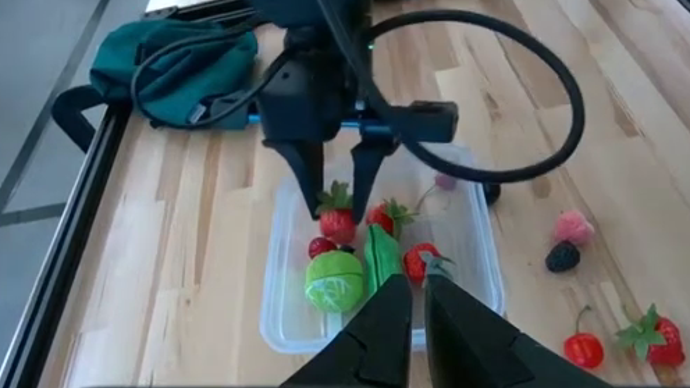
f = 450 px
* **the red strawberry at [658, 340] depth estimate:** 288 millimetres
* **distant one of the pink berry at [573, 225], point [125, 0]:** point [125, 0]
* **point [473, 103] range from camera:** 518 millimetres
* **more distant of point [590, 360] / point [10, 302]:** point [10, 302]
